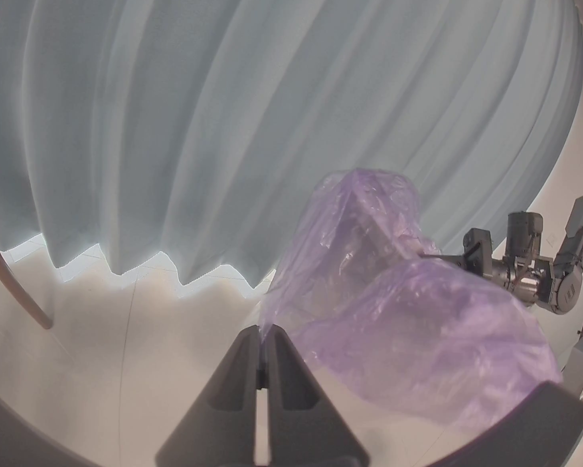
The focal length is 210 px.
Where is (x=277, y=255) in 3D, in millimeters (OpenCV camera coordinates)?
(-37, 62, 570)

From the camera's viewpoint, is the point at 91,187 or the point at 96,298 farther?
the point at 96,298

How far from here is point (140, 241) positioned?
0.41 metres

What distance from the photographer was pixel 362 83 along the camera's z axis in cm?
33.8

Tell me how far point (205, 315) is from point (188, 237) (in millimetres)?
236

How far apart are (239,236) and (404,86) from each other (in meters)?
0.53

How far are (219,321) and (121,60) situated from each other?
0.61 m

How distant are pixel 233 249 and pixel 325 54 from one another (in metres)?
0.53

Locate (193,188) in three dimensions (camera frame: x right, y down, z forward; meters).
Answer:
(-0.204, -0.094, 0.394)

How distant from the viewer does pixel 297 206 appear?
49.0 cm

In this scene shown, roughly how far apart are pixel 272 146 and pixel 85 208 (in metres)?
0.45

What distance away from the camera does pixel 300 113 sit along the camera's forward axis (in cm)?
37.4

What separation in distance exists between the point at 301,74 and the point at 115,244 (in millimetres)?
495

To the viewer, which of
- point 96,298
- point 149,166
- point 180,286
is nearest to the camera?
point 149,166

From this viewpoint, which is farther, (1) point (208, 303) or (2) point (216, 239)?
(1) point (208, 303)

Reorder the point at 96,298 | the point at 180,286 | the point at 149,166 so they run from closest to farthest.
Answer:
the point at 149,166 < the point at 96,298 < the point at 180,286

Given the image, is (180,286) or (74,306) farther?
(180,286)

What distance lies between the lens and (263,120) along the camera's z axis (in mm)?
278

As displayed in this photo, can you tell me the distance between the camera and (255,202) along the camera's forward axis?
1.641 ft

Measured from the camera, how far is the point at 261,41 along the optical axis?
22.7 cm

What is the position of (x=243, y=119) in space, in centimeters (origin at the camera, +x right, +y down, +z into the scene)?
(-6.7, -16.8, 27.1)

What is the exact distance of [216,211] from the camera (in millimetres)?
365

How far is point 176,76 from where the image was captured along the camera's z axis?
22.7 centimetres
